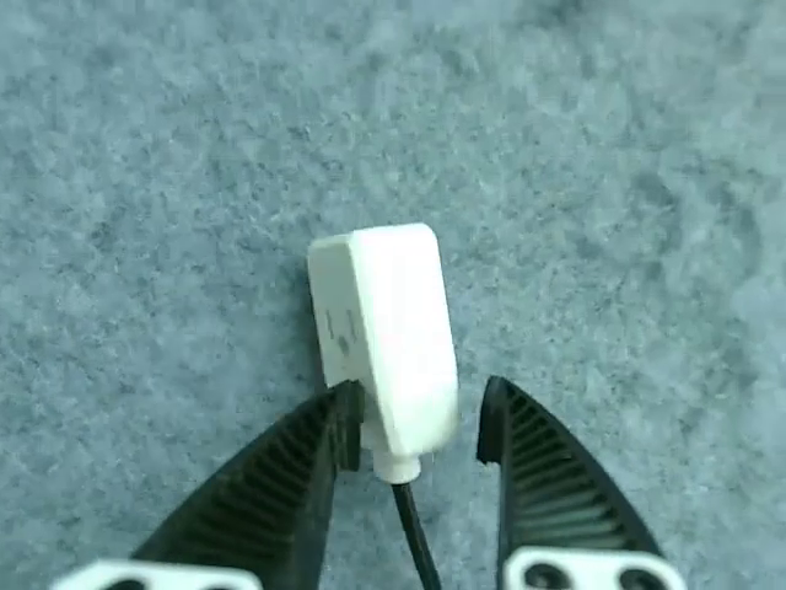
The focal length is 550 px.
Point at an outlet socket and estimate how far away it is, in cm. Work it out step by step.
Position in the image: (381, 318)
Opposite edges: (368, 228), (406, 482)
Size in pixels = √((406 − 368)² + (482 − 228)²) = 257 px
Real size ≈ 5.4 cm
Distance = focal length × real size / size in pixels = 550 × 5.4 / 257 = 11.6 cm
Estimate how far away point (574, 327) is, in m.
0.140
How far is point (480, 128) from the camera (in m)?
0.136
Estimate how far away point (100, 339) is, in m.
0.134
